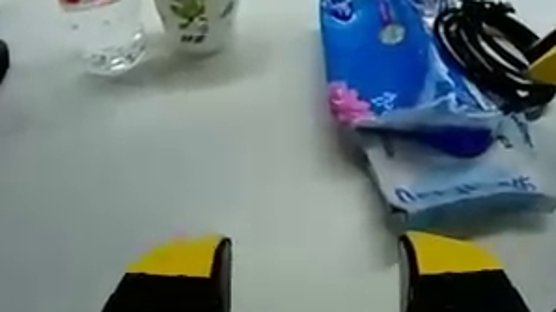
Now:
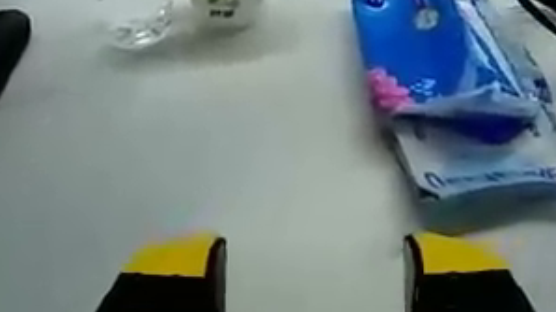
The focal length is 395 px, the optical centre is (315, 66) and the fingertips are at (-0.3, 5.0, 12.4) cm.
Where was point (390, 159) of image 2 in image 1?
[362, 176]
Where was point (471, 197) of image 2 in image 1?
[441, 211]
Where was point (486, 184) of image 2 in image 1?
[457, 197]
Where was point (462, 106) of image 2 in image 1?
[422, 119]
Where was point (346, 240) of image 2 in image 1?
[326, 254]
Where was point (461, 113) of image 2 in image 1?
[424, 126]
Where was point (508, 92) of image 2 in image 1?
[467, 104]
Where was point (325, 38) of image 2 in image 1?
[295, 58]
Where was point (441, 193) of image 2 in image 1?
[411, 208]
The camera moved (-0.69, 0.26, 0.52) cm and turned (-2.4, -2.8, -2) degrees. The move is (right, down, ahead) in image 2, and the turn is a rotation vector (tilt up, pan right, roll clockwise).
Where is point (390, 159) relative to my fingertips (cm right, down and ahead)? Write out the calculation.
Match in image 1: (362, 176)
Lens distortion: too large to triangulate
Estimated depth ≈ 20.9 cm
Right of the camera ≈ 4.1 cm
Down from the camera ≈ 5.1 cm
Offset = (right, down, depth) - fingertips = (4.1, 5.1, 20.9) - (-0.3, 5.0, 12.4) = (4.4, 0.1, 8.5) cm
Would the fingertips close on that exact spot? no
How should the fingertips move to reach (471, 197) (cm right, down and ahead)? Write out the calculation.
Match in image 1: (441, 211)
Lens distortion: too large to triangulate
Estimated depth ≈ 16.9 cm
Right of the camera ≈ 7.3 cm
Down from the camera ≈ 6.1 cm
Offset = (right, down, depth) - fingertips = (7.3, 6.1, 16.9) - (-0.3, 5.0, 12.4) = (7.6, 1.1, 4.5) cm
Would the fingertips close on that exact spot? no
